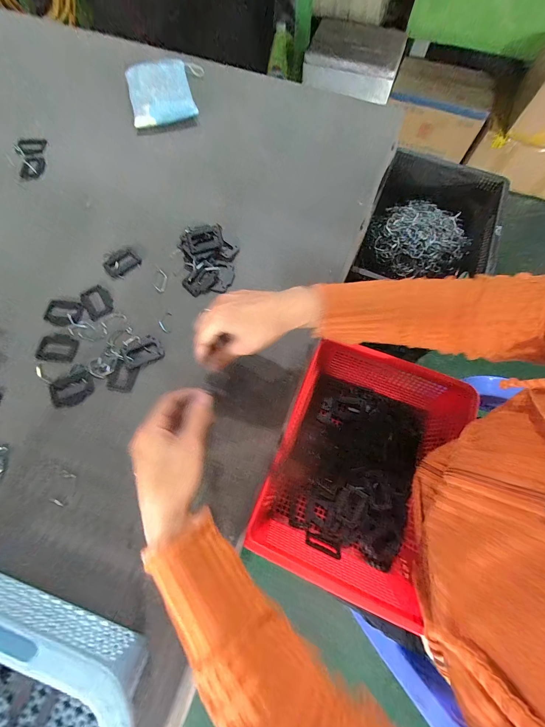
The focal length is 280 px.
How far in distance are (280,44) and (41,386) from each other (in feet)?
5.461

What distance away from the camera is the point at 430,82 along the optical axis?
49.80 inches

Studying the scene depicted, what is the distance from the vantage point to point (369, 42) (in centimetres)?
128.9

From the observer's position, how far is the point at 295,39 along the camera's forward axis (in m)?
1.124

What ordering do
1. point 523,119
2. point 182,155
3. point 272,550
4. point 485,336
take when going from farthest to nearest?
point 523,119 > point 182,155 > point 272,550 > point 485,336

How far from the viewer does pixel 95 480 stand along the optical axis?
0.332 meters

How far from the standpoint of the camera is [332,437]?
46.6cm

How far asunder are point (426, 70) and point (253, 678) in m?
1.992

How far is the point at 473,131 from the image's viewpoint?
126.7 cm

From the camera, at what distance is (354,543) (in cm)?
41.1

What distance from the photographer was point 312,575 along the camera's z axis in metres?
0.320

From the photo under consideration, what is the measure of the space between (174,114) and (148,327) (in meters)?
0.423

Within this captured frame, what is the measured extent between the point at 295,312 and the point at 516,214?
191.4cm

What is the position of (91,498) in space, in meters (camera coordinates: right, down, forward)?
(-0.209, 0.156, 0.326)

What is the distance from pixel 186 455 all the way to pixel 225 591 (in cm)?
10.6

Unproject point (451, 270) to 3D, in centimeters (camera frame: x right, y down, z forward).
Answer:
(36.6, -19.1, 57.8)

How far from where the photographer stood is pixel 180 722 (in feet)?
0.939

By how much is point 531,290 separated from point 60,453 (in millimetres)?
519

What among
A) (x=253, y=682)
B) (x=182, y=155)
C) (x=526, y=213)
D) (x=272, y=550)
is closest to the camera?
(x=253, y=682)

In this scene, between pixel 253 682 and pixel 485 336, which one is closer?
pixel 253 682

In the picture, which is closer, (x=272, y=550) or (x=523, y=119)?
(x=272, y=550)

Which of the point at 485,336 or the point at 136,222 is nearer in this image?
the point at 485,336

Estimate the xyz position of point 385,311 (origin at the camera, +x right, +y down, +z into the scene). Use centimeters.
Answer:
(11.5, -5.3, 28.8)
